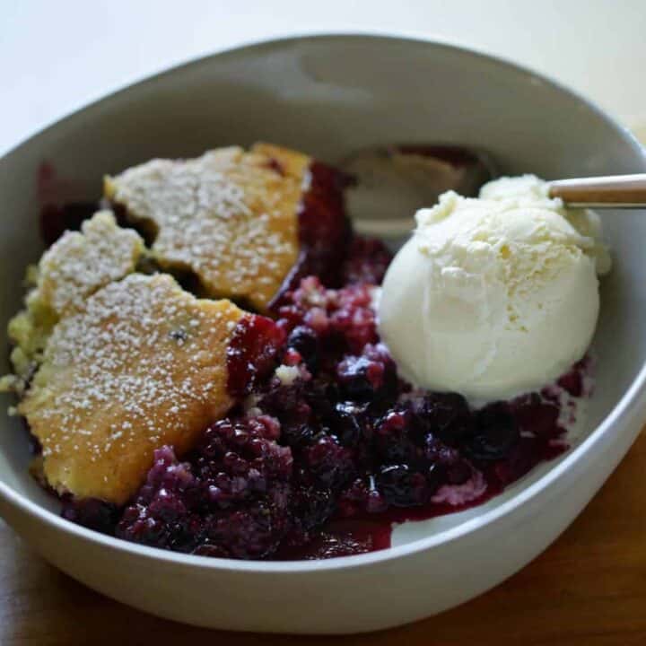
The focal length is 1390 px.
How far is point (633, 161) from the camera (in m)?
0.334
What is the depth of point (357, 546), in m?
0.310
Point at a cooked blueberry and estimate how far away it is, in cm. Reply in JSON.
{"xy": [493, 432], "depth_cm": 32.2}
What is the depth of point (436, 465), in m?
0.318
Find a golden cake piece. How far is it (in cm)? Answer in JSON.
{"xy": [127, 383], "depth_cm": 32.2}
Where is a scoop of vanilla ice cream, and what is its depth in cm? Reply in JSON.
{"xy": [493, 292], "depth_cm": 32.0}
